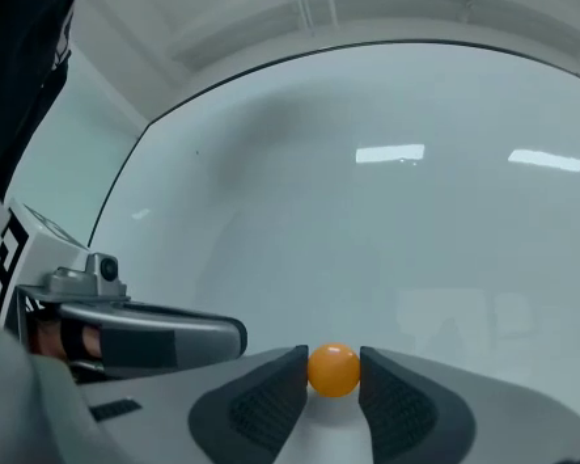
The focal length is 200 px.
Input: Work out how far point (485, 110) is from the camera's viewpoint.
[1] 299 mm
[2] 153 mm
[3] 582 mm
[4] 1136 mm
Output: 2
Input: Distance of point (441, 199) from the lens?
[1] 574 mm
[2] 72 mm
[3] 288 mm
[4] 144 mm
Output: 4
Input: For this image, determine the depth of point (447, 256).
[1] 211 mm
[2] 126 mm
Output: 2
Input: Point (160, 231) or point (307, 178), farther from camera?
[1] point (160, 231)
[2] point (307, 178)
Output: 1
